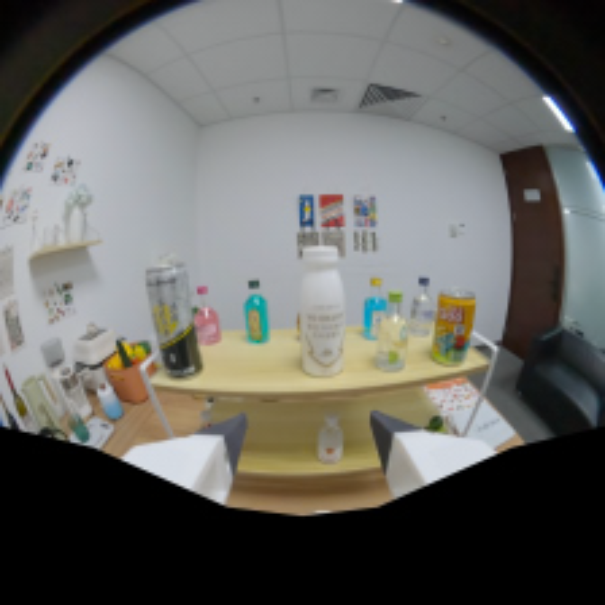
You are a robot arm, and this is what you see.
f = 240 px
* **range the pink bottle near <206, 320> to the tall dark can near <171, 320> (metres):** 0.123
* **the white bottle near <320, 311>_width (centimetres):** 4.7
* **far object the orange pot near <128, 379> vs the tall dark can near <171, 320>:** orange pot
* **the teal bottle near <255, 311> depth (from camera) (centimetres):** 36.0
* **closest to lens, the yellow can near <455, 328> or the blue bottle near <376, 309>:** yellow can
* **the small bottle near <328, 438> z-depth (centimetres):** 29.7
